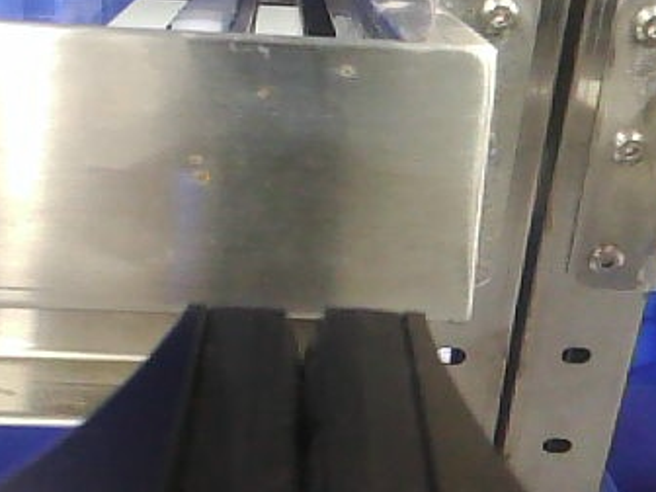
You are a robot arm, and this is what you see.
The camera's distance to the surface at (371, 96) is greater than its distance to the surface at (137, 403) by 12.8 cm.
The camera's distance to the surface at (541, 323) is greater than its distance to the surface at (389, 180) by 18.2 cm.
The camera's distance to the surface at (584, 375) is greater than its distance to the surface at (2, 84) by 21.2 cm.
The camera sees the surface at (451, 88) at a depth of 21.7 cm.
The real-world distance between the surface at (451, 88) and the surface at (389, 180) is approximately 2.5 cm.
